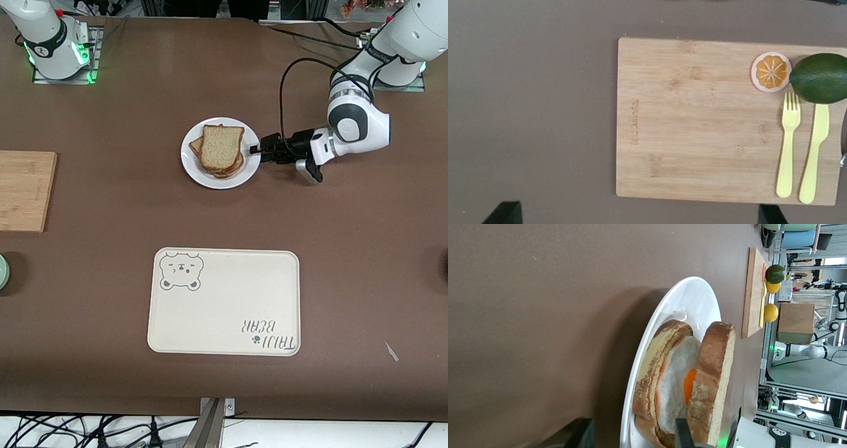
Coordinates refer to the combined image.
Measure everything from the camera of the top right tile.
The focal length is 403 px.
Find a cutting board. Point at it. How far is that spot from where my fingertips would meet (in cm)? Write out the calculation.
Where the fingertips would meet: pixel (643, 214), depth ≈ 16.4 cm
Cutting board: pixel (735, 130), depth ≈ 57.8 cm
Forward = object depth - fingertip depth = 57.8 - 16.4 = 41.4 cm
Right of the fingertips ≈ 10.5 cm
Down from the fingertips ≈ 3.0 cm
Distance = sqrt(forward^2 + right^2 + down^2) = sqrt(41.4^2 + 10.5^2 + 3.0^2) = 42.8 cm
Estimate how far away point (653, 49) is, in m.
0.56
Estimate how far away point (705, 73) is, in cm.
56.4
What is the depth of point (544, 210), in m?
0.62
